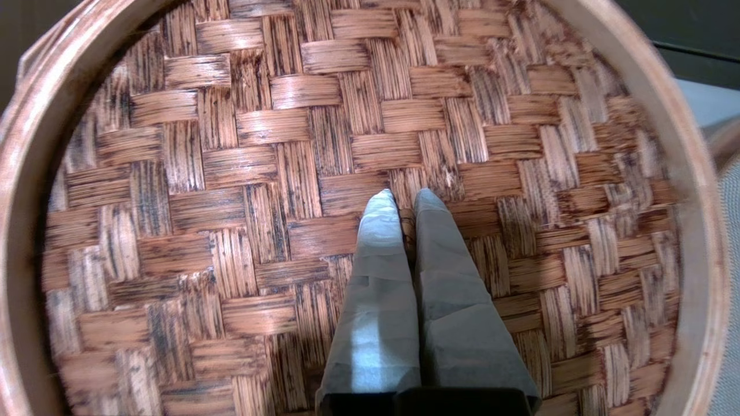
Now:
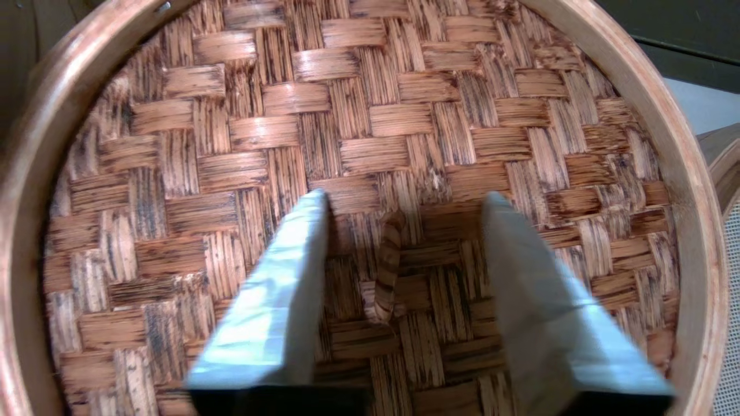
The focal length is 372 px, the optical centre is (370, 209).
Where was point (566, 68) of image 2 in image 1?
[577, 64]
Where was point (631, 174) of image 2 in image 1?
[639, 173]
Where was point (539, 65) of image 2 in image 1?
[551, 61]
